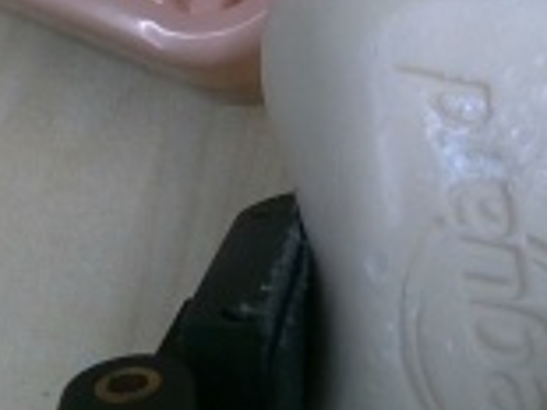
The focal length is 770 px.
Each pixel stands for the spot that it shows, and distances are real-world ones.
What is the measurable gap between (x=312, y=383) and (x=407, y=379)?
0.046ft

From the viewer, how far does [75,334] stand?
0.509 ft

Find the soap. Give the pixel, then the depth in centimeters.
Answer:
(485, 259), 6.9 centimeters

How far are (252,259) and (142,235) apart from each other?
7.8 centimetres

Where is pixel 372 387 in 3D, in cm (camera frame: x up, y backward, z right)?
(-1.7, -7.1, 0.9)

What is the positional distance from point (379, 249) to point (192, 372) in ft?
0.065

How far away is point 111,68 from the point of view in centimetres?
15.3

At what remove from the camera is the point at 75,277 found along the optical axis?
155 mm

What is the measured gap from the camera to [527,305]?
0.068 m

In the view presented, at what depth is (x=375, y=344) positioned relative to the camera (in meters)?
0.071

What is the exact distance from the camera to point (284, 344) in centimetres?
7.1

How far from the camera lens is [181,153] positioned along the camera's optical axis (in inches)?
5.97

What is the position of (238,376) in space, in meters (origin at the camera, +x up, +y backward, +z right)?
(-0.015, -0.068, -0.003)

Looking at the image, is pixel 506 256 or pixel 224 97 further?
pixel 224 97

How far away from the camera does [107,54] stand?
0.153 meters

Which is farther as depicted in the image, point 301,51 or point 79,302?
point 79,302

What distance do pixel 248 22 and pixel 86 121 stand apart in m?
0.050
